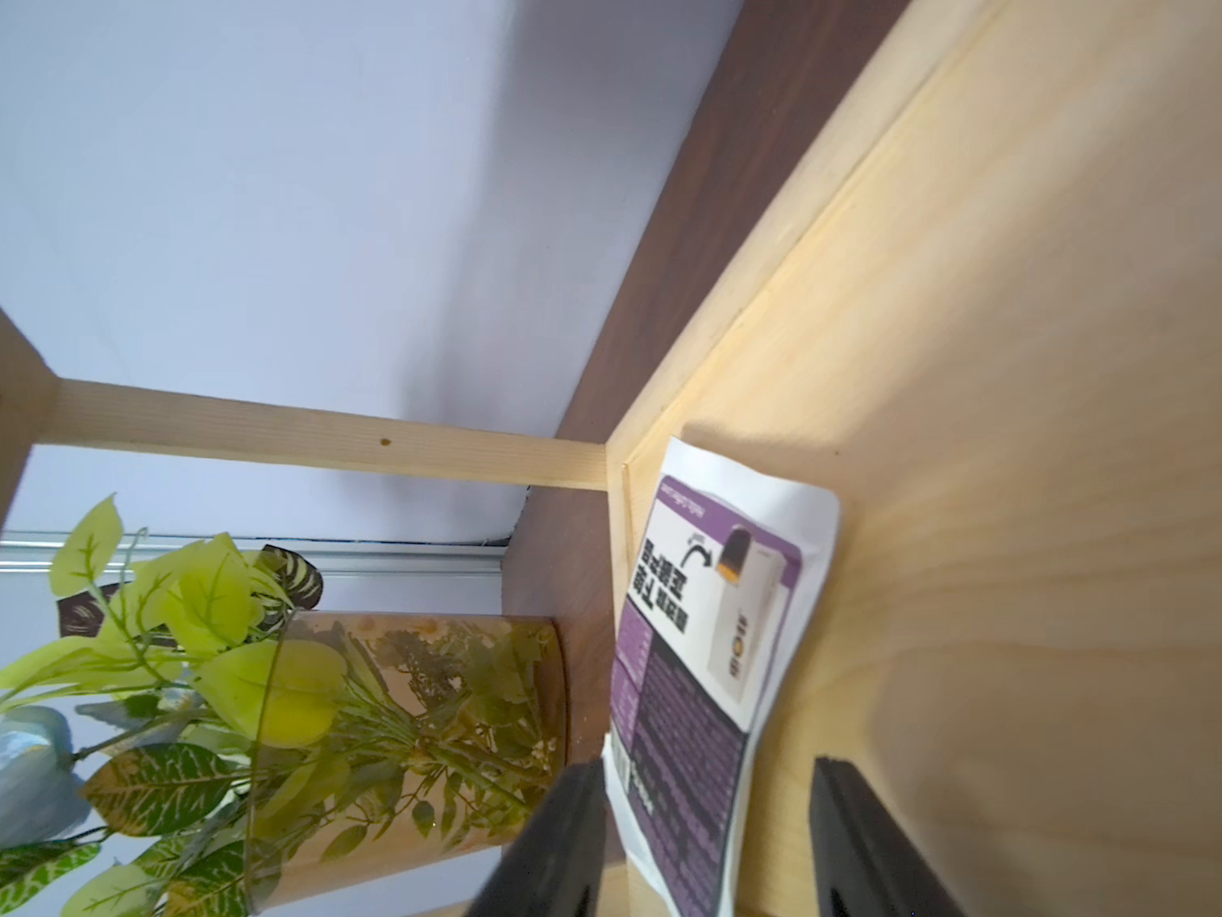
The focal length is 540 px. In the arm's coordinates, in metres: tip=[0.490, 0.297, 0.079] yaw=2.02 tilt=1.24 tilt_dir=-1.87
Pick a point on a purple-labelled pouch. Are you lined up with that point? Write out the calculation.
Purple-labelled pouch: pixel (706, 635)
Spot straight below the gripper: (845, 775)
Offset right in the image ≈ -0.035 m
Offset up in the image ≈ 0.025 m
Image right, in the arm's axes = (cos(yaw), sin(yaw)) = (cos(2.02), sin(2.02)) = (-0.434, 0.901)
Image up, in the arm's axes = (-sin(yaw), cos(yaw)) = (-0.901, -0.434)
Move = offset right × image right + offset up × image up = -0.035 × (-0.434, 0.901) + 0.025 × (-0.901, -0.434) = (-0.007, -0.042) m
Goal = tip + move = (0.490, 0.297) + (-0.007, -0.042) = (0.483, 0.255) m
Distance to move = √((-0.007)² + (-0.042)²) = 0.043 m
Lined up (within 0.02 m)? 0.043 ≥ 0.02, so no
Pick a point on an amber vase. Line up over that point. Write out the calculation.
Amber vase: pixel (406, 736)
Spot straight below the gripper: (845, 775)
Offset right in the image ≈ -0.277 m
Offset up in the image ≈ -0.033 m, after correcting for the viewing angle (in raw pixels, the point is above the landing spot)
Image right, in the arm's axes = (cos(yaw), sin(yaw)) = (cos(2.02), sin(2.02)) = (-0.434, 0.901)
Image up, in the arm's axes = (-sin(yaw), cos(yaw)) = (-0.901, -0.434)
Move = offset right × image right + offset up × image up = -0.277 × (-0.434, 0.901) + (-0.033) × (-0.901, -0.434) = (0.150, -0.235) m
Goal = tip + move = (0.490, 0.297) + (0.150, -0.235) = (0.640, 0.062) m
Distance to move = √(0.150² + (-0.235)²) = 0.279 m
Already lined up (within 0.02 m)? 0.279 ≥ 0.02, so no
